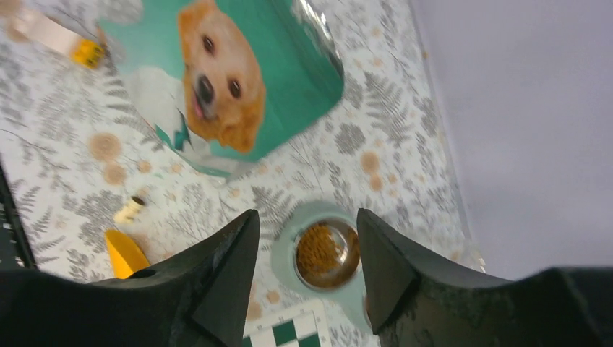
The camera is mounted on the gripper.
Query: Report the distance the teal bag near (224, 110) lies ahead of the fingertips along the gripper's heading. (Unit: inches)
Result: 4.5 in
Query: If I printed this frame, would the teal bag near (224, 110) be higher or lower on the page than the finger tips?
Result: higher
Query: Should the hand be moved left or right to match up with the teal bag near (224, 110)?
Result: left
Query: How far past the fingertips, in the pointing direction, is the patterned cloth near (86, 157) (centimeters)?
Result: 21.2 cm
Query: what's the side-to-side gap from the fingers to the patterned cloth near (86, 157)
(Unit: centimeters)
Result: left 30.6 cm
